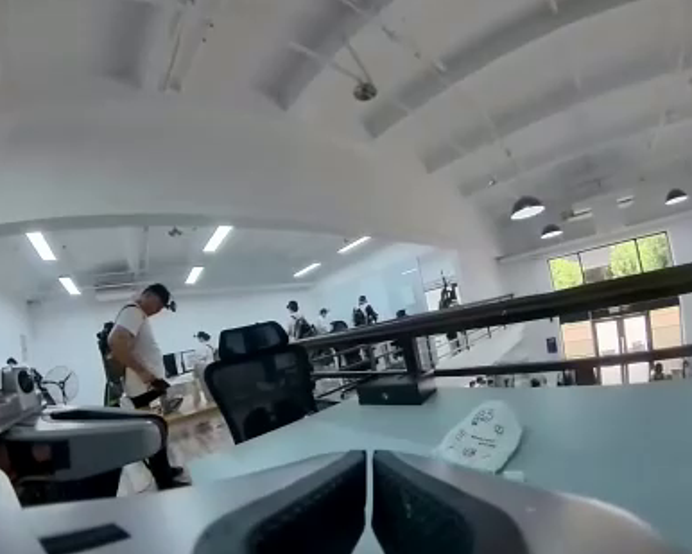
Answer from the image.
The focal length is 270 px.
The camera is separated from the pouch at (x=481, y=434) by 42 cm.
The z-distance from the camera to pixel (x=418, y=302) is 531 cm.
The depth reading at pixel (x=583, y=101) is 282 cm.
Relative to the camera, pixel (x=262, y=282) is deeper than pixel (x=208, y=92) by 333 cm.
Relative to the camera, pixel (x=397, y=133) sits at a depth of 398 cm.
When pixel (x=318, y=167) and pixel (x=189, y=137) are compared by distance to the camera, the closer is pixel (x=189, y=137).
